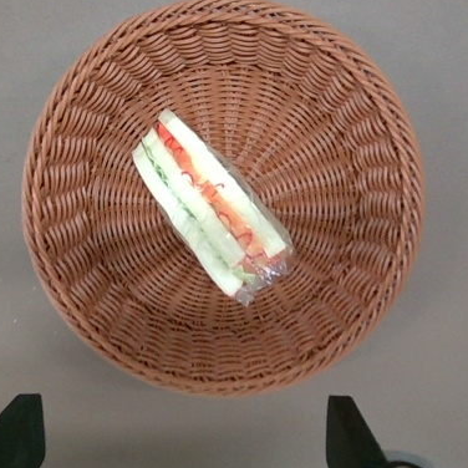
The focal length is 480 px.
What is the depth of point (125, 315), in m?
0.40
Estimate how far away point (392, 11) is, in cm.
37.5
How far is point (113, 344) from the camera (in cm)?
37.7
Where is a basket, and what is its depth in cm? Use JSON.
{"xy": [110, 316], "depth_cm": 38.8}
